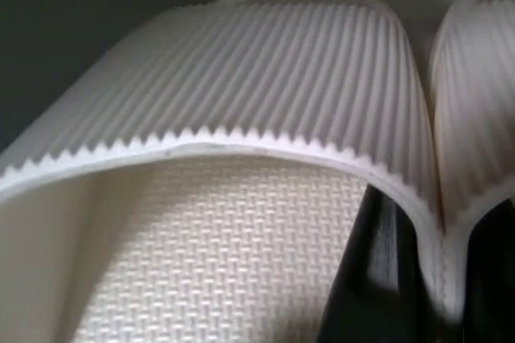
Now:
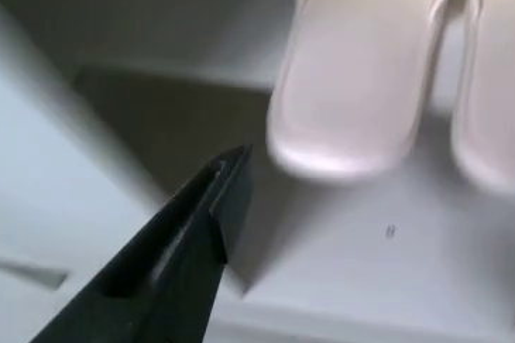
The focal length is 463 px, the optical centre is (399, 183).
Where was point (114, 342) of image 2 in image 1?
on the gripper
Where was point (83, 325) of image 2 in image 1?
on the gripper
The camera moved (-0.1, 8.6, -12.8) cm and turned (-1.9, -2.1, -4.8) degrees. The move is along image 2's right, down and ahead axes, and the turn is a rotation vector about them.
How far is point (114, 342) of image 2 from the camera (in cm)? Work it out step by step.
Match in image 1: it moves with the camera, so can't triangulate
Estimated depth ≈ 6.7 cm
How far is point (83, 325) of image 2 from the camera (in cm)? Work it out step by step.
Match in image 1: it moves with the camera, so can't triangulate
Estimated depth ≈ 7.0 cm
